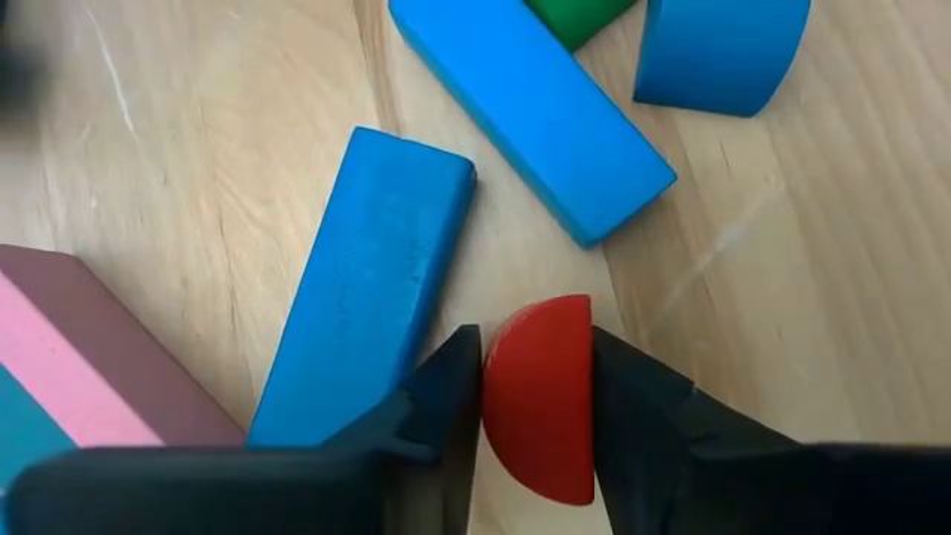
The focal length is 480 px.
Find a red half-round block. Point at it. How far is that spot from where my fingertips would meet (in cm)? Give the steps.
Where the fingertips would meet: at (524, 357), depth ≈ 11.0 cm
Red half-round block: at (537, 388), depth ≈ 8.7 cm
Forward = object depth - fingertip depth = 8.7 - 11.0 = -2.3 cm
Right of the fingertips ≈ 0.0 cm
Down from the fingertips ≈ 0.2 cm
Total distance = √(forward² + right² + down²) = √((-2.3)² + 0.0² + 0.2²) = 2.3 cm
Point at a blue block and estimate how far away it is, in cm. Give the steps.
Pixel: (572, 146)
Edge pixels: (485, 131), (571, 57)
Span in pixels = √((571 - 485)² + (131 - 57)²) = 113 px
Physical span ≈ 2.5 cm
Depth = focal length · physical span / span in pixels = 480 · 2.5 / 113 = 10.6 cm
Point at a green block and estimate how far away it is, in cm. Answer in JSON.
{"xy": [572, 28], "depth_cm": 11.4}
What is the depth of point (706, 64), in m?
0.11
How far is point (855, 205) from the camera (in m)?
0.12
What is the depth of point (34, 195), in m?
0.13
